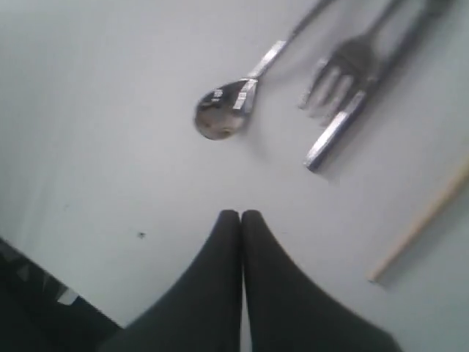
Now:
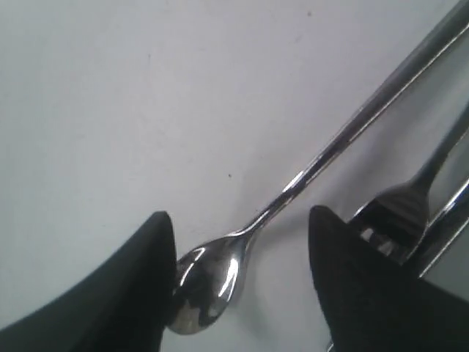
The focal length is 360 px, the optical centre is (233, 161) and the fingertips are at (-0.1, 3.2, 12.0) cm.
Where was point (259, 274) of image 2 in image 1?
[263, 114]
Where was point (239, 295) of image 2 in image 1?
[248, 124]
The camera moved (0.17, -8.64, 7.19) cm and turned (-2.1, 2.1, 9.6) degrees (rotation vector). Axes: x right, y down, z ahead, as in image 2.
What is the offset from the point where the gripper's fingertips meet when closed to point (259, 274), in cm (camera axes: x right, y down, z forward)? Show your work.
In image 1: (263, 114)
Lens distortion: small
With the camera's turn undone = (263, 114) rotated by (2.1, -2.1, -9.6) degrees = (241, 97)
Disparity in y = 97 - 274 = -177 px
Pixels from centre = 97 - 161 = -64 px
Depth = (focal length · move down - pixels from centre · move ahead) / disparity = (360 · (-8.64) - (-64) · 7.19) / (-177) = (-3110.4 - (-460.16)) / (-177) = -2650.24 / (-177) = 15.0 cm
Right of the camera = (x - centre x) · depth / focal length = (259 - 233) · 15.0 / 360 = 1.1 cm
Down from the camera = (y - centre y) · depth / focal length = (274 - 161) · 15.0 / 360 = 4.7 cm
From the fingertips = (right, down, depth) - fingertips = (1.1, 4.7, 15.0) - (-0.1, 3.2, 12.0) = (1.2, 1.5, 3.0) cm
Would the fingertips close on that exact spot? no
